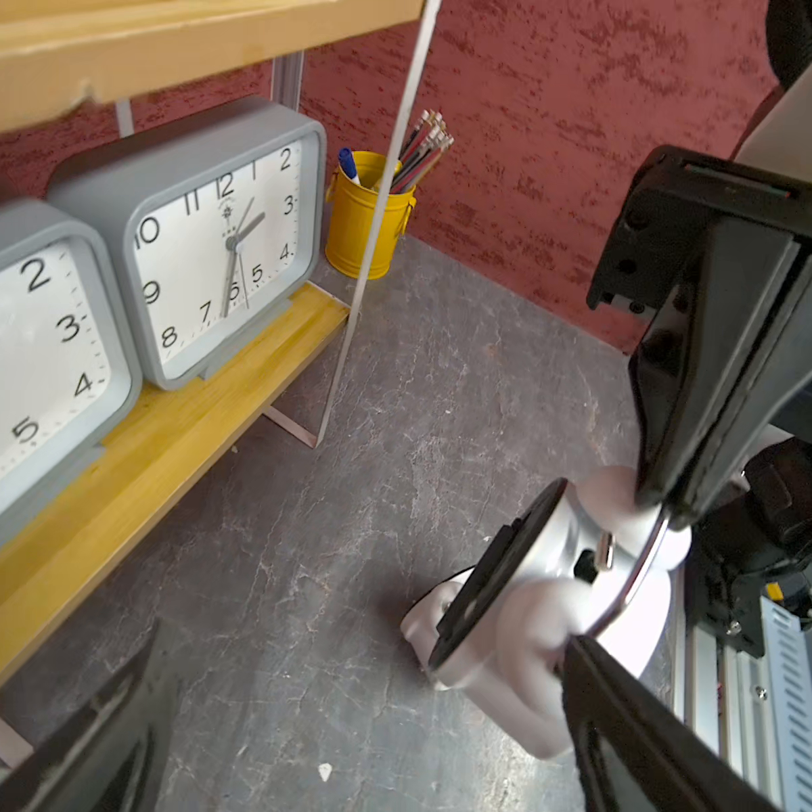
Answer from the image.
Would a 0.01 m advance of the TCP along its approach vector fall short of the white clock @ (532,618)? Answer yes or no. yes
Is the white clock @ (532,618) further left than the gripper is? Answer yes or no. no
